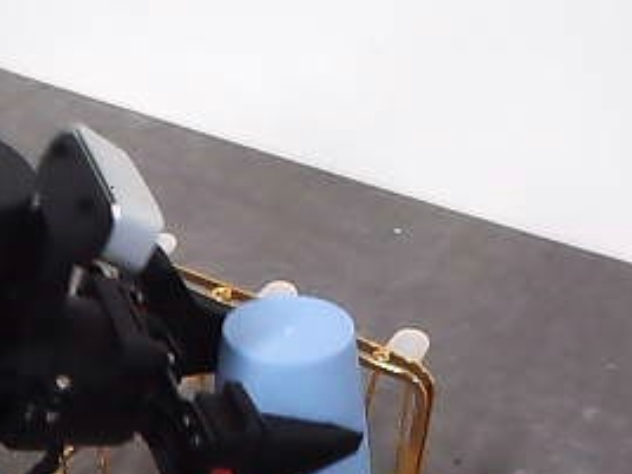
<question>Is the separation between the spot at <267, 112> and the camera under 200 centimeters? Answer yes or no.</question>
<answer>yes</answer>
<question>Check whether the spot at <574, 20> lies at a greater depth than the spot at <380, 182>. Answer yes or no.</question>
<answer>no</answer>
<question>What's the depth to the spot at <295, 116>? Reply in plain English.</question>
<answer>Looks like 97.7 centimeters.</answer>
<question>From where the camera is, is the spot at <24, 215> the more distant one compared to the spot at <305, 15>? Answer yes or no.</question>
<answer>no</answer>
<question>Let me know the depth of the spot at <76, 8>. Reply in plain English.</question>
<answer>Estimated at 102.6 centimeters.</answer>
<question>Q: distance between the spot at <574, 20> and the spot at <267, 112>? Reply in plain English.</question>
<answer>Best guess: 28.2 centimeters.</answer>
